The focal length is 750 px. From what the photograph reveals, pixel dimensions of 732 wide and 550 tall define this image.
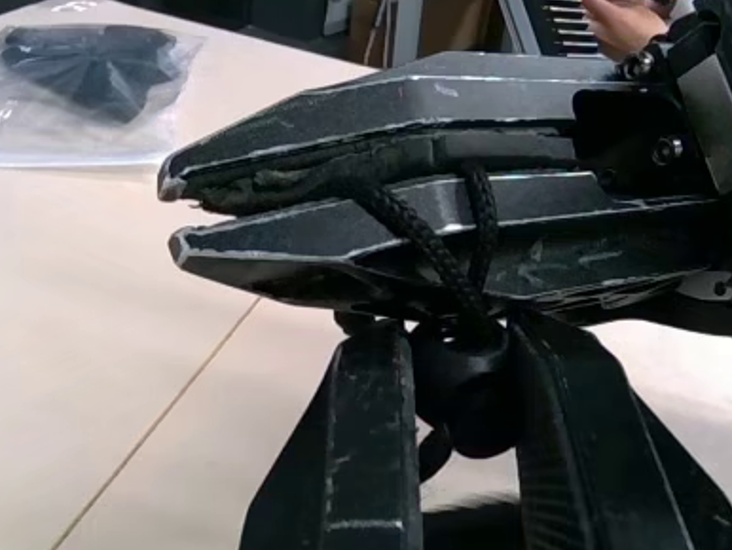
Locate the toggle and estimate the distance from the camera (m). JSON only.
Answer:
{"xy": [467, 393], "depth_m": 0.088}

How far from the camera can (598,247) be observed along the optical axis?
0.101m

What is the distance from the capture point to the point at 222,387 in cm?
33.1

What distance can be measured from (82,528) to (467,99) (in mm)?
237

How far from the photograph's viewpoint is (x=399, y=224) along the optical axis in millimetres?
84

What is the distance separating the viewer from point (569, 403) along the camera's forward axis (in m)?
0.073

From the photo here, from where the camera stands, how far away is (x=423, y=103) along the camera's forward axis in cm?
8.9

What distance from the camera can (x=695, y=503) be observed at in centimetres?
6.5

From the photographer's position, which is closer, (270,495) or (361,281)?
(270,495)

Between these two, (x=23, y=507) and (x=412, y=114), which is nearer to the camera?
(x=412, y=114)

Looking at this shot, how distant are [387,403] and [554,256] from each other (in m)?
0.038

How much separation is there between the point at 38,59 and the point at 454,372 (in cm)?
57.0

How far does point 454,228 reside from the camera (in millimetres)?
86

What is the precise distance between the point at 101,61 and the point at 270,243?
52.0 cm

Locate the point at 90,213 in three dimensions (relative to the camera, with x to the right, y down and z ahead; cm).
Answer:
(-15.9, -3.6, 43.5)

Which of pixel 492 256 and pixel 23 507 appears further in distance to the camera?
pixel 23 507

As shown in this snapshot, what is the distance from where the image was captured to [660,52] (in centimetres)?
11.0

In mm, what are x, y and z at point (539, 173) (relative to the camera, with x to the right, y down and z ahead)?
(22, -13, 92)
